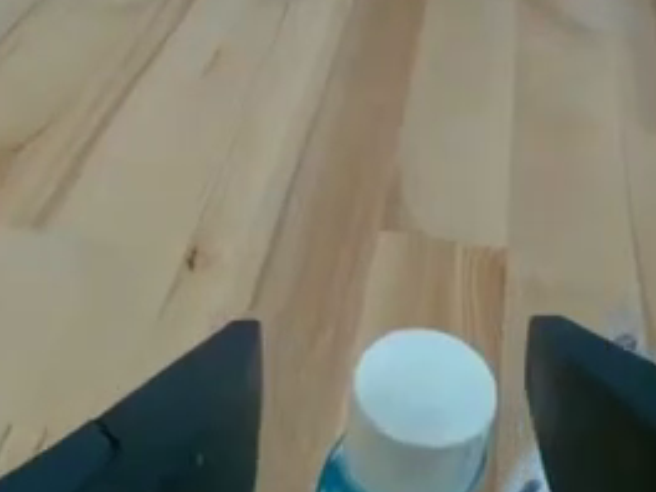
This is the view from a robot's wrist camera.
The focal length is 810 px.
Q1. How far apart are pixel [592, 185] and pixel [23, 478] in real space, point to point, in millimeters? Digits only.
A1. 272

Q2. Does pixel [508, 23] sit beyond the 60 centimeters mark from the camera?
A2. No.

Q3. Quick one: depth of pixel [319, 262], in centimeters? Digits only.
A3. 27.0

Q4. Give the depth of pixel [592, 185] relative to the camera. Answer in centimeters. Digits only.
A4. 30.2

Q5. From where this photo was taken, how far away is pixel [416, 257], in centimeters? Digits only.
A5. 27.3

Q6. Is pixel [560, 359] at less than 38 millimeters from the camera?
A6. No.

